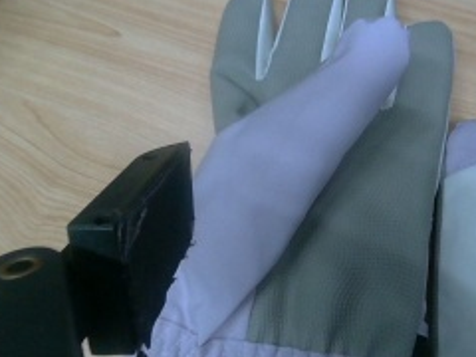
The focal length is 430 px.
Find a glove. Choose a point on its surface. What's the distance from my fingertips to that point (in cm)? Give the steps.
Where the fingertips would meet: pixel (328, 177), depth ≈ 11.2 cm
Glove: pixel (290, 316), depth ≈ 14.8 cm
Forward = object depth − fingertip depth = 14.8 − 11.2 = 3.6 cm
Right of the fingertips ≈ -1.0 cm
Down from the fingertips ≈ 5.0 cm
Straight-line distance = √(forward² + right² + down²) = √(3.6² + (-1.0)² + 5.0²) = 6.2 cm
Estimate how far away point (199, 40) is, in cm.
24.0
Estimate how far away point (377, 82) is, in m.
0.16
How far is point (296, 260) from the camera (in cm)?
15.6
